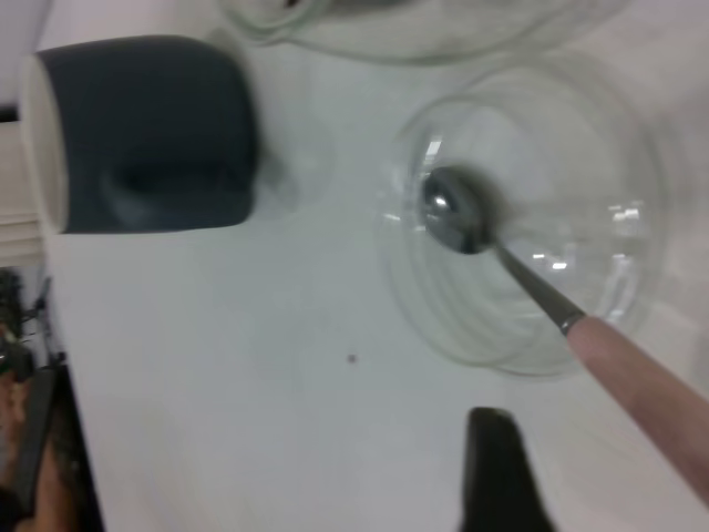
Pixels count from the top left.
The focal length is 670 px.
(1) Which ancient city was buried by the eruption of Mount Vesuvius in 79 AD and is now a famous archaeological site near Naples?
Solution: The ancient city was Pompeii.
(2) distance from camera to the spot at pixel (495,515)?
Solution: Depth: 9.0 cm.
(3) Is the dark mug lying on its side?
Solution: Yes, the dark mug is lying on its side.
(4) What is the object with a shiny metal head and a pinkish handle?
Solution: A spoon
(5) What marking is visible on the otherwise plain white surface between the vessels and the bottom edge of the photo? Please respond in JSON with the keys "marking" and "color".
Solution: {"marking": "small spot", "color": "dark"}
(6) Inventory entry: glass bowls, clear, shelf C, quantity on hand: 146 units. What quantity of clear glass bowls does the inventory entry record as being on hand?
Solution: The inventory entry records 146 units of clear glass bowls on hand.
(7) For this image, determine the depth of the spot at pixel (49,317).
Solution: Roughly 134.6 cm.
